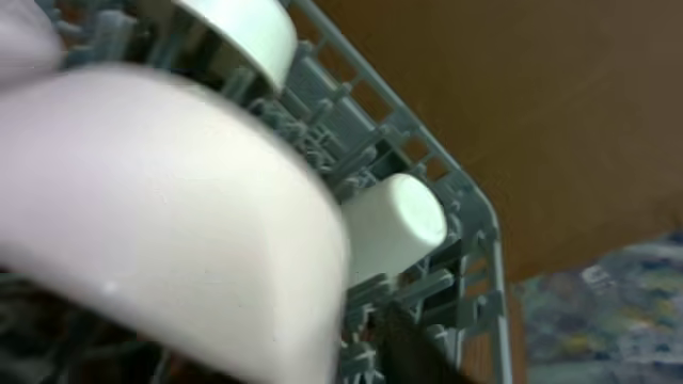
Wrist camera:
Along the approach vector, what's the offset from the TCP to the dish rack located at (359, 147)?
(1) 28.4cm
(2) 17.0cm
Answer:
1
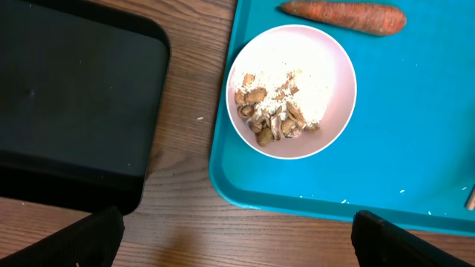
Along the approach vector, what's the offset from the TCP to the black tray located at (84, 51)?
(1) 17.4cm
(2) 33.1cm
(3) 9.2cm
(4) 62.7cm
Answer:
1
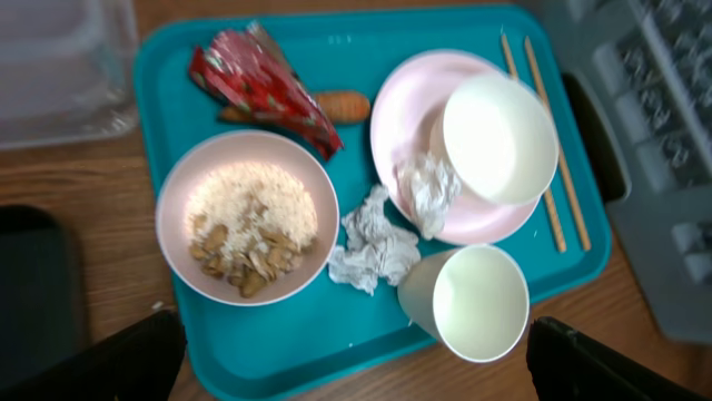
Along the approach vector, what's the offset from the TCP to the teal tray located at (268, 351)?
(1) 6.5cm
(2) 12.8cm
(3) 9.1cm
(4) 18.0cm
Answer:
2
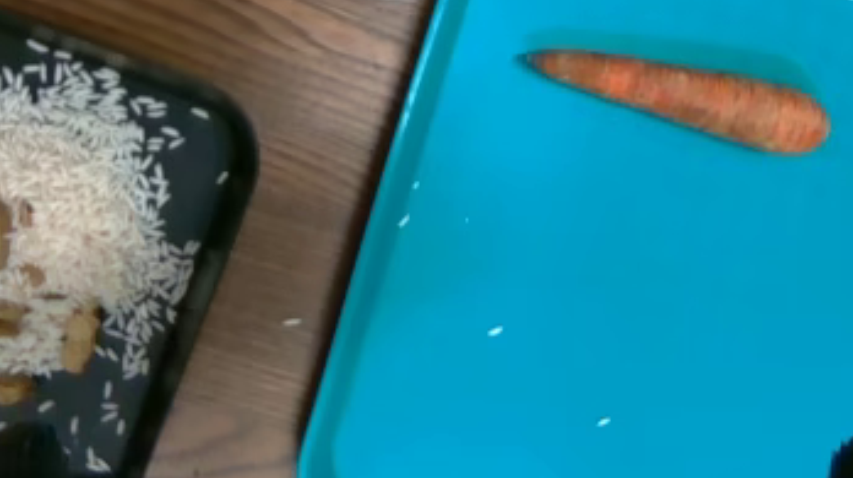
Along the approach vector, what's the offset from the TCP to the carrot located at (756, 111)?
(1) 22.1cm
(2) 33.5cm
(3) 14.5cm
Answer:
1
